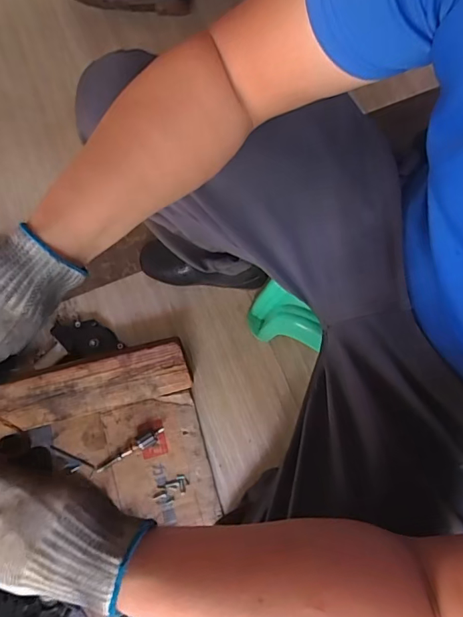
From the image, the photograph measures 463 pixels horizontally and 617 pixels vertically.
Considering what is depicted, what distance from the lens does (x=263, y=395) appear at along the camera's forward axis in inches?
31.76

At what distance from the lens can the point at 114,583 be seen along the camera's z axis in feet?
0.796

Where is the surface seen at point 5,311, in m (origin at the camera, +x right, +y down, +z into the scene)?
(-0.148, 0.002, 0.282)

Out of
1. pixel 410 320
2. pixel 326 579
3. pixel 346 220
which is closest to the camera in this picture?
pixel 326 579

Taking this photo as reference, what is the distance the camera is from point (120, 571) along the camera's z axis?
0.798 feet

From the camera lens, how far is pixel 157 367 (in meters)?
0.757

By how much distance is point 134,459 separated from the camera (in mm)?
779

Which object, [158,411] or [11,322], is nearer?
[11,322]

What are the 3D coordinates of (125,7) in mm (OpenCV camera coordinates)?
(-235, -669, 958)

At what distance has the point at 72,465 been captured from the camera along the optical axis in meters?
0.774

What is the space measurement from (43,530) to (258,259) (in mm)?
339

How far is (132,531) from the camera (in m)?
0.263

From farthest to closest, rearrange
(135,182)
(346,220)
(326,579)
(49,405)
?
(49,405) > (346,220) > (135,182) > (326,579)

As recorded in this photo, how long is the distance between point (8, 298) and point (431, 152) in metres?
0.316

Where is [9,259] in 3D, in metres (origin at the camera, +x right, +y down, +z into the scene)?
(-0.150, -0.033, 0.291)

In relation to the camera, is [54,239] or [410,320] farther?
[410,320]

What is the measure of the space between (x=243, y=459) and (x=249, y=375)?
15.1 centimetres

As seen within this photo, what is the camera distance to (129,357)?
0.748m

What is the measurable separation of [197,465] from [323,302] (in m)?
0.438

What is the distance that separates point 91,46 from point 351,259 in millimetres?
907

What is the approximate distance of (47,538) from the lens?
24.3cm

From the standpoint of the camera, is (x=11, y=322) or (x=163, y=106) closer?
(x=11, y=322)

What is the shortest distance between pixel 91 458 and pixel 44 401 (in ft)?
0.438
